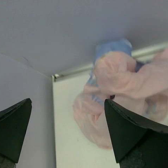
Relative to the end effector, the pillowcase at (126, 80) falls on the right.
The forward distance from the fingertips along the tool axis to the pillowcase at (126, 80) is 11.2 cm.
